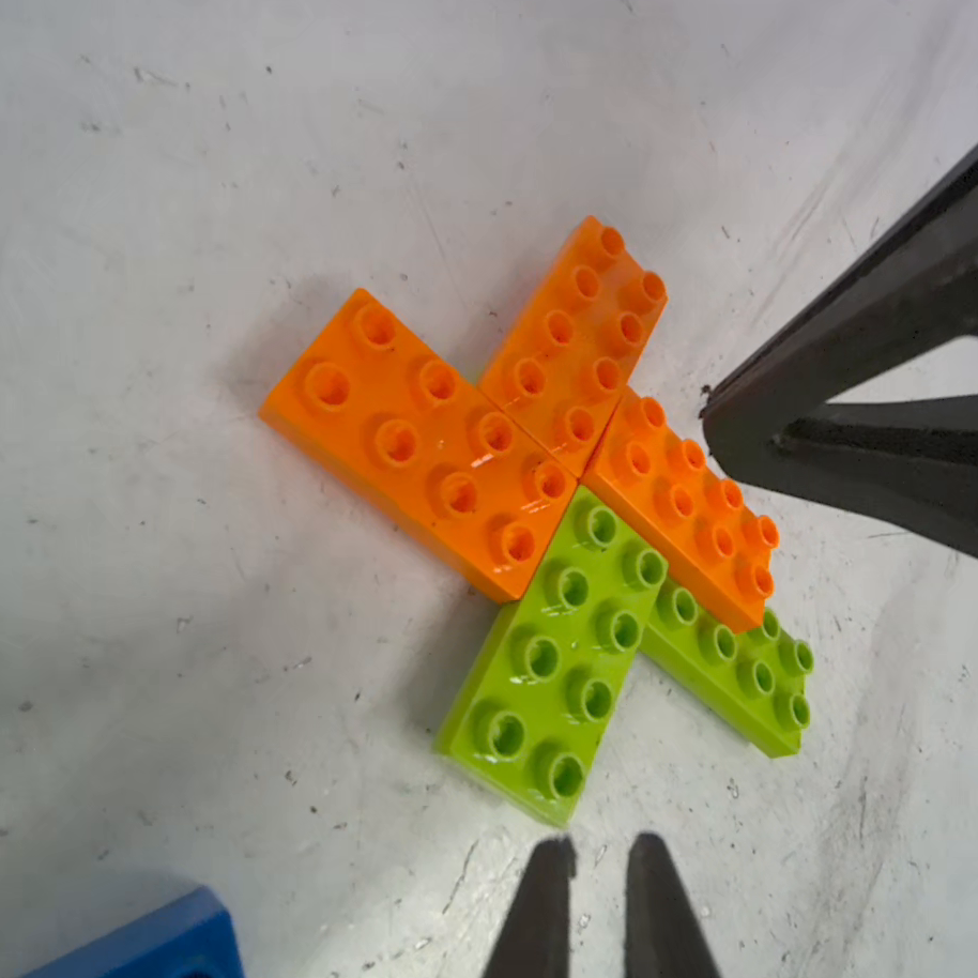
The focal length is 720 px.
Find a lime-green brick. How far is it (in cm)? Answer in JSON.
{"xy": [532, 711], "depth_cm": 14.8}
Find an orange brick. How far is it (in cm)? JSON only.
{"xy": [368, 403], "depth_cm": 14.1}
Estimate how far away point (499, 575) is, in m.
0.15
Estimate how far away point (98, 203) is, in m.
0.14
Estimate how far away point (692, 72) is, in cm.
26.6
